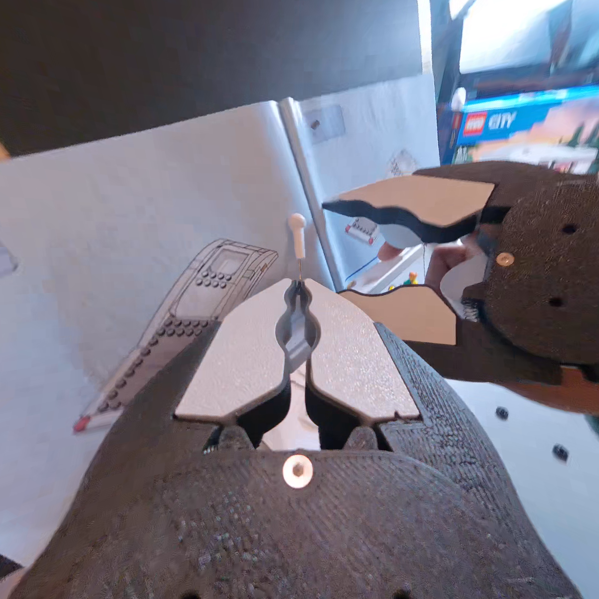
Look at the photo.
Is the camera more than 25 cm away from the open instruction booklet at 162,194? no
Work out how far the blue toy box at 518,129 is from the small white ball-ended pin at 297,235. 51.0 cm
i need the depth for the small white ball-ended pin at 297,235 14.5 cm
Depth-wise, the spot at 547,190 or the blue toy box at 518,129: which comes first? the spot at 547,190
